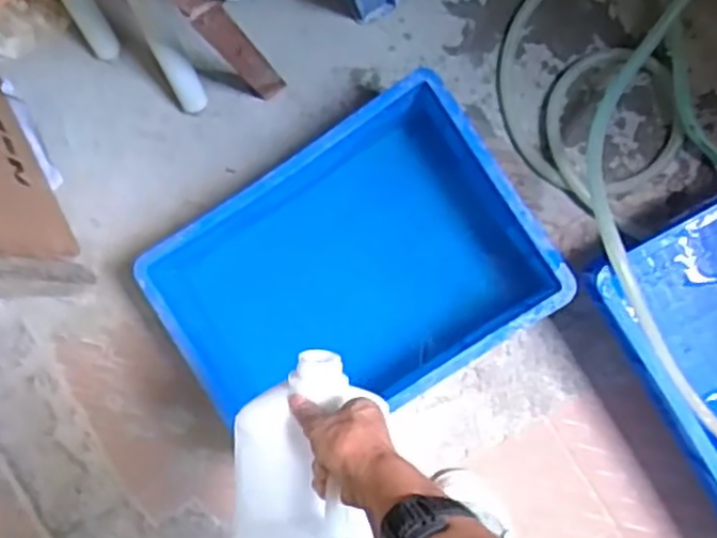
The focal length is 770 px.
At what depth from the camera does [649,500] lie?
1.123 meters

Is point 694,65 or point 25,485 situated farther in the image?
point 25,485

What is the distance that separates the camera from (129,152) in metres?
1.199

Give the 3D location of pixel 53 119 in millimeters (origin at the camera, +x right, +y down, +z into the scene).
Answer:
(-482, -237, 1212)

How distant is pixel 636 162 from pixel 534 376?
34.4 cm

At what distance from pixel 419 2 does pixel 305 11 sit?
0.175 m

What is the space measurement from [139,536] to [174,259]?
44.5cm

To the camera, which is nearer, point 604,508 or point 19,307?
point 604,508

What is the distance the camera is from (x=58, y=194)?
1.210m

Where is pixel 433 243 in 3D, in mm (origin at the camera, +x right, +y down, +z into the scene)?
(110, -37, 1120)

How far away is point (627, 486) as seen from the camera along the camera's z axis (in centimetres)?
110.6

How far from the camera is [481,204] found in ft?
3.573

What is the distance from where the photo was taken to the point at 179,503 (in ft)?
3.889

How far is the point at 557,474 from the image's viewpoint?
112.7 cm

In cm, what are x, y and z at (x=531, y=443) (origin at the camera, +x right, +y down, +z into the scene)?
(25.6, 25.8, 113.4)

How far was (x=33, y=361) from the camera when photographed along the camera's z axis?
122.5cm

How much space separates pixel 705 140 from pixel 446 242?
1.254 ft

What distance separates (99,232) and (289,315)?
0.335 m

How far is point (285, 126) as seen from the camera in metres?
1.184

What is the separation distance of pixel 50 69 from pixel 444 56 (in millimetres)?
619
